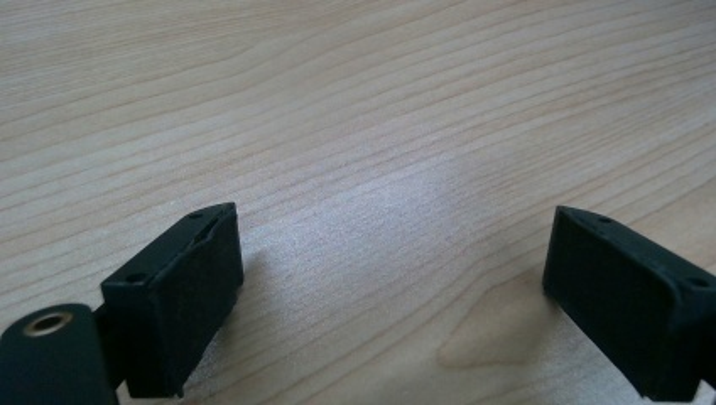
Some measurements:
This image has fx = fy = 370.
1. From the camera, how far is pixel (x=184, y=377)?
68mm
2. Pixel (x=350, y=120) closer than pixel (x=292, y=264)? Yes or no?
no
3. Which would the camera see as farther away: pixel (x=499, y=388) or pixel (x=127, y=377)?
pixel (x=499, y=388)
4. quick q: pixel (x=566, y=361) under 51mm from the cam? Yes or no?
no
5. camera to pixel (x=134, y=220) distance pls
112mm
